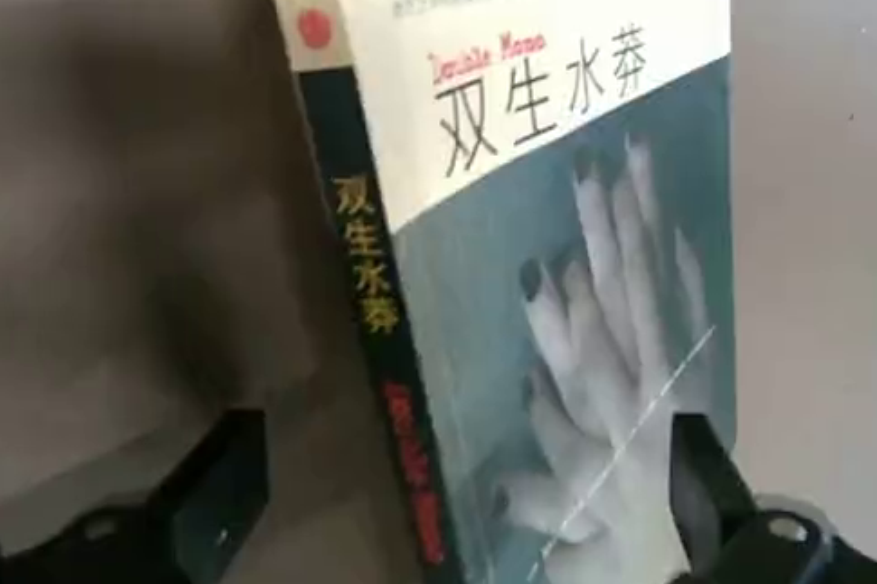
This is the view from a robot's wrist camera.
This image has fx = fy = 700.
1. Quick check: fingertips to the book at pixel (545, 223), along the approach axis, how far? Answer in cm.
approx. 0.7cm
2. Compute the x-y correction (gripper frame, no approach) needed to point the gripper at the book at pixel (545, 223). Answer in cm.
right: 1.6cm, then up: 4.4cm
